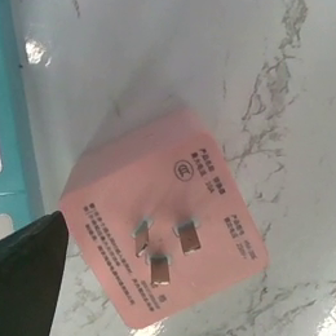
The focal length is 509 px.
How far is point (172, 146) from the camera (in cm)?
17.5
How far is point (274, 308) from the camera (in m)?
0.268
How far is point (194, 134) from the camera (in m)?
0.176
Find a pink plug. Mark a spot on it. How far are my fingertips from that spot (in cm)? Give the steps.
Where the fingertips would meet: pixel (212, 227), depth ≈ 14.9 cm
Pink plug: pixel (165, 227), depth ≈ 18.0 cm
Forward = object depth − fingertip depth = 18.0 − 14.9 = 3.1 cm
Right of the fingertips ≈ -1.7 cm
Down from the fingertips ≈ 0.4 cm
Distance = √(forward² + right² + down²) = √(3.1² + (-1.7)² + 0.4²) = 3.6 cm
